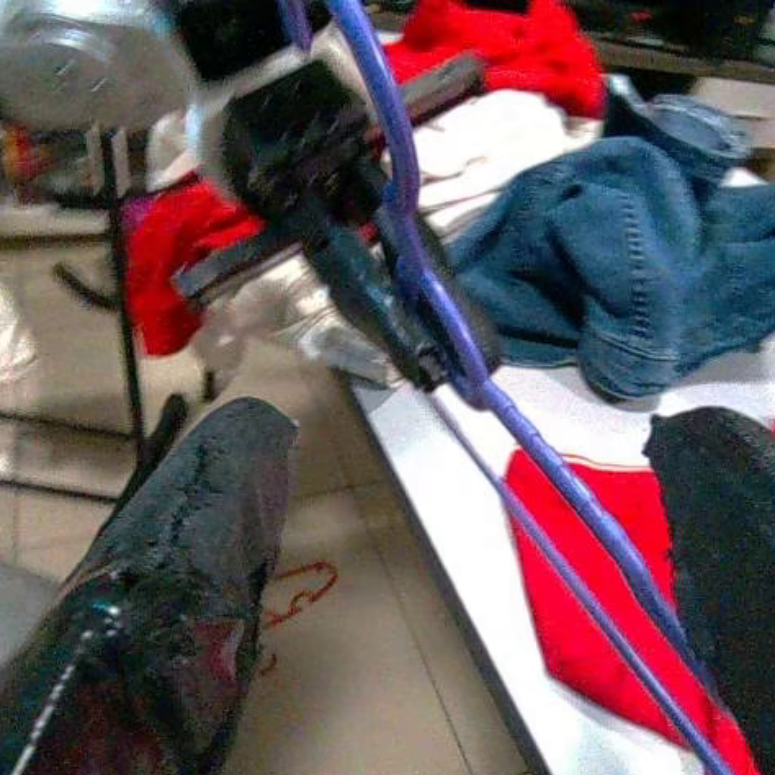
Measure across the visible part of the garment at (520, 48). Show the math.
Real span ≈ 17.5 cm
Opposite edges: (405, 26), (598, 64)
Span in the image = sqrt((598 - 405)^2 + (64 - 26)^2) = 197 px
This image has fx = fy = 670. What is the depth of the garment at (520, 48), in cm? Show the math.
Depth = focal length * real span / span in the image = 670 * 17.5 / 197 = 59.5 cm
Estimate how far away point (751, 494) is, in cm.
7.3
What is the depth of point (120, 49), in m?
0.231
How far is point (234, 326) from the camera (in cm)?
50.8
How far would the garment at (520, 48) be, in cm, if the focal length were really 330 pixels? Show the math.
Depth = focal length * real span / span in the image = 330 * 17.5 / 197 = 29.3 cm
